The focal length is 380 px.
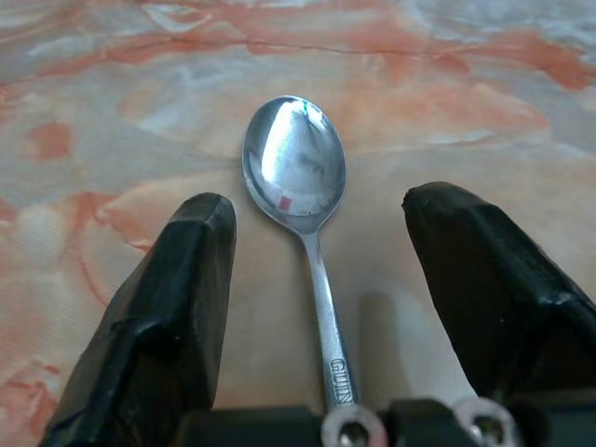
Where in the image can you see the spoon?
(293, 162)

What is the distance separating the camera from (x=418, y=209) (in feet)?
0.32

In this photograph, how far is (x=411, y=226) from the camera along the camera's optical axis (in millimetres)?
105

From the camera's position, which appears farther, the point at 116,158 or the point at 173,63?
the point at 173,63

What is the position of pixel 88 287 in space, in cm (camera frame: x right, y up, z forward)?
(-7.1, -2.2, 12.6)

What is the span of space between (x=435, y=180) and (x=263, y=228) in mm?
74

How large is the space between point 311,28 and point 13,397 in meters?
0.22

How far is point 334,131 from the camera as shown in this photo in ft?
0.50

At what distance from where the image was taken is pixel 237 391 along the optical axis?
0.10 metres

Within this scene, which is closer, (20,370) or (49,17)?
(20,370)

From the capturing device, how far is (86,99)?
18.8 centimetres

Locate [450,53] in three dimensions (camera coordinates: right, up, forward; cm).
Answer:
(8.5, 9.6, 21.1)

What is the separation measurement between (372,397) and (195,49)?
201 millimetres

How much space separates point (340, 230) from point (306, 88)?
0.299ft

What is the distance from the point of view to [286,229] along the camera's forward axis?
135 mm

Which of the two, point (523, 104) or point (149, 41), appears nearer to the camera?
point (523, 104)

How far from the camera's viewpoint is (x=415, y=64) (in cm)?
20.4

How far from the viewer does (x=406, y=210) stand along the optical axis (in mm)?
107
